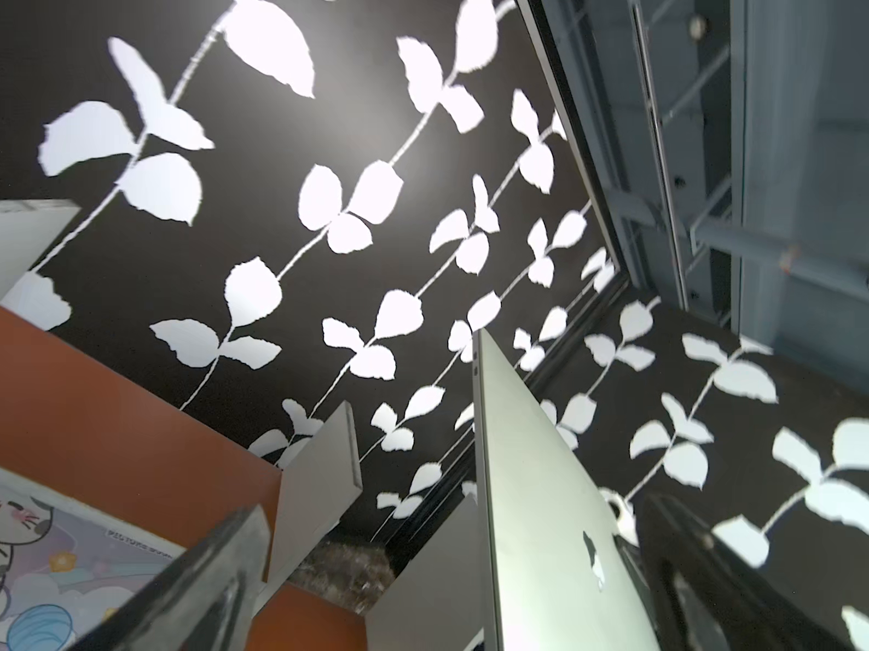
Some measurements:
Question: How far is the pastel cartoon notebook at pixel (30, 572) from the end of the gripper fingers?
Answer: 438 mm

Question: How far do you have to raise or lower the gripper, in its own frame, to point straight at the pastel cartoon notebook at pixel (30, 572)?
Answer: down by 236 mm

